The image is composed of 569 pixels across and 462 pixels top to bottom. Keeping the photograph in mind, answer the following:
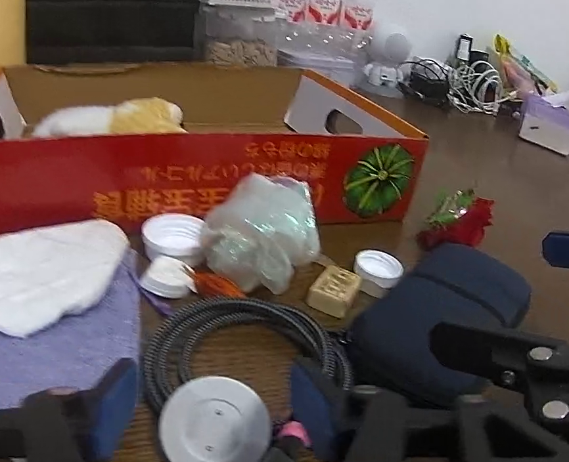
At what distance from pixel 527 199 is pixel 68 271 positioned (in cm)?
46.8

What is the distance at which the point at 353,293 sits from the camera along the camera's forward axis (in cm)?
26.9

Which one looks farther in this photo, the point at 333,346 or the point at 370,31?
the point at 370,31

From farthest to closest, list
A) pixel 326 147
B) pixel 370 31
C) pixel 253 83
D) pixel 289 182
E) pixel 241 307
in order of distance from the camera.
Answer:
pixel 370 31 → pixel 253 83 → pixel 326 147 → pixel 289 182 → pixel 241 307

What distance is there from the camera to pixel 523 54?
3.230 ft

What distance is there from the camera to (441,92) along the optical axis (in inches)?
32.86

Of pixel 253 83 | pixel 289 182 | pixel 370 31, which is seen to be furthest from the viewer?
pixel 370 31

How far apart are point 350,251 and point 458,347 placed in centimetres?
16.4

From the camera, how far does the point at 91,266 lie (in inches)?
9.26

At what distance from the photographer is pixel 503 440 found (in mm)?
83

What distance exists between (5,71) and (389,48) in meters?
0.614

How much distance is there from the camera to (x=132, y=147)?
10.49 inches

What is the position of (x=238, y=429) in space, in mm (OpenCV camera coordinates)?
(-15, 70, 164)

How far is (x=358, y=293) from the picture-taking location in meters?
0.287

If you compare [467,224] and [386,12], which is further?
[386,12]

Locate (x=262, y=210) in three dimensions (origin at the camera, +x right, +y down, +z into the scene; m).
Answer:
(-0.011, -0.010, 0.246)

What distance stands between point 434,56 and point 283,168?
732 mm

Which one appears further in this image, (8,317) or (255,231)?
(255,231)

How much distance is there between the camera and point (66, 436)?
7.4 cm

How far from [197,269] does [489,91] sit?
804 mm

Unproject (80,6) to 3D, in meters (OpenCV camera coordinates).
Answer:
(-0.250, -0.291, 0.541)

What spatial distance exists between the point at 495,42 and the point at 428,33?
17.4 centimetres

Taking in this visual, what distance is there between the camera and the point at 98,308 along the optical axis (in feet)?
0.743
